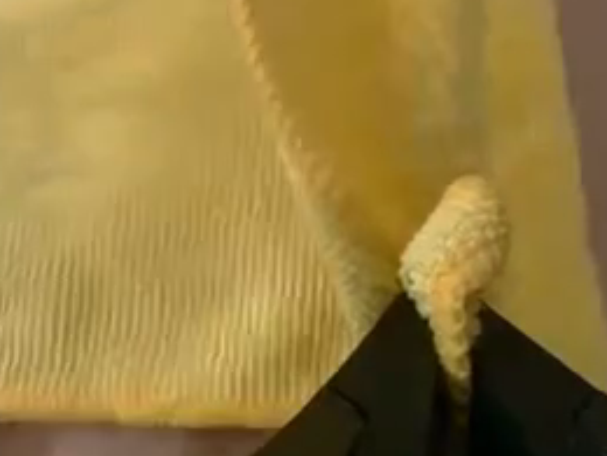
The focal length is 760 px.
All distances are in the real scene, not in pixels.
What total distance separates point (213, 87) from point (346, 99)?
0.029 m

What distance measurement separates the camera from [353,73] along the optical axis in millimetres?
155

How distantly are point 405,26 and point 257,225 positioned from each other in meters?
0.051

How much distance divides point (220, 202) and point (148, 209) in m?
0.015

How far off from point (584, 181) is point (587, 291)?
0.023 metres

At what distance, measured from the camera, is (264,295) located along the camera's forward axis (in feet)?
0.503

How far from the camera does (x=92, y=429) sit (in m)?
0.157

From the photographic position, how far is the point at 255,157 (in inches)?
6.28

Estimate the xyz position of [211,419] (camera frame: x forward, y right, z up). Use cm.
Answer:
(15.2, -1.8, -3.7)

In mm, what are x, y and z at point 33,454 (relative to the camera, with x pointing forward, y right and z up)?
(157, -53, -45)

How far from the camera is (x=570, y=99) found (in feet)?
0.520

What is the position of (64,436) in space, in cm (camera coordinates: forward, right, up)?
(15.7, -4.7, -4.1)

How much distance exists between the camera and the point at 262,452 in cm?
6.4

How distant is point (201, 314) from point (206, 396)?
16mm

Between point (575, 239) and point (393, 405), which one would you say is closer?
point (393, 405)

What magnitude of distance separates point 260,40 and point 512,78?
5.4 cm

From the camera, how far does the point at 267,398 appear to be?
0.150 m

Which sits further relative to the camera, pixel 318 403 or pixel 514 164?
pixel 514 164

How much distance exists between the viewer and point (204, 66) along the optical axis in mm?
164

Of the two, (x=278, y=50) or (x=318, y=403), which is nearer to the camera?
(x=318, y=403)

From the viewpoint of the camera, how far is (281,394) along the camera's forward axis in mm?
150
